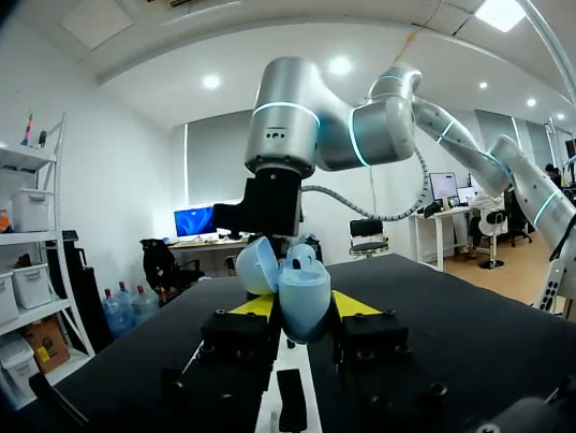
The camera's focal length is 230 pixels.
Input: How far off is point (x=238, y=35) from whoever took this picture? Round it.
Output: 1.4 meters
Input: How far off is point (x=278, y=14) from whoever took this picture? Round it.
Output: 1.2 meters
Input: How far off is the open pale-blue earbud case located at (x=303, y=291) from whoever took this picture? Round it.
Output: 0.1 meters
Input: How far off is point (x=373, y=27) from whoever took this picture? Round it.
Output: 1.3 meters
